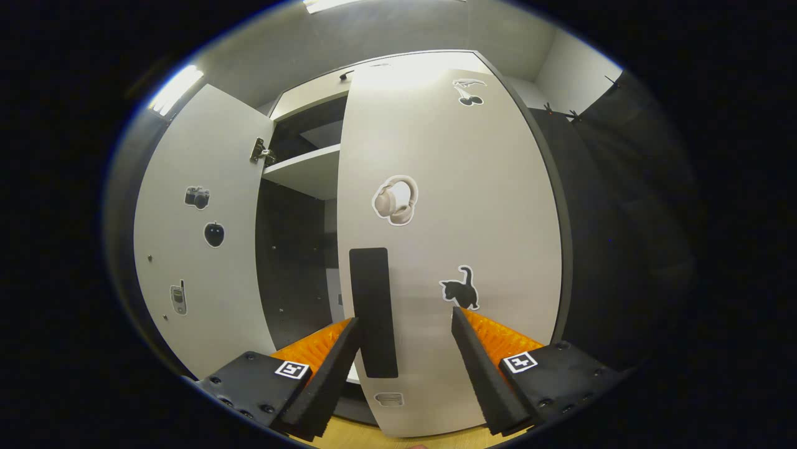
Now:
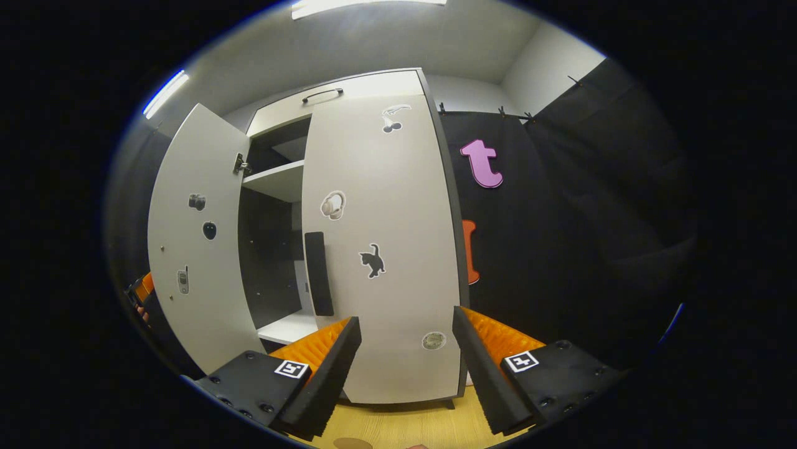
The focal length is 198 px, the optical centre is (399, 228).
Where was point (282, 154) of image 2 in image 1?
[312, 142]
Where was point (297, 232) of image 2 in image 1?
[331, 235]
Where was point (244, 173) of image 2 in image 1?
[265, 162]
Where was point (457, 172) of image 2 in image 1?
hidden
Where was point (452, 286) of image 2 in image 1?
[550, 318]
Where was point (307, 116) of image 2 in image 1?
[345, 93]
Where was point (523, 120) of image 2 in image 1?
[569, 117]
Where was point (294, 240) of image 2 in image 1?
[327, 244]
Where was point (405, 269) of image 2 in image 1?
[499, 301]
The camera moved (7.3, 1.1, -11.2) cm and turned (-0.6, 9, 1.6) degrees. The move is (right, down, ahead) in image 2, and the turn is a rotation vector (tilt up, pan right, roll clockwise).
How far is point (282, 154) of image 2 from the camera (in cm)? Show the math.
Match in image 1: (312, 142)
Lens distortion: too large to triangulate
Estimated depth: about 57.3 cm
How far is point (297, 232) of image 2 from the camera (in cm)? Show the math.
Match in image 1: (331, 235)
Lens distortion: too large to triangulate
Estimated depth: about 68.2 cm
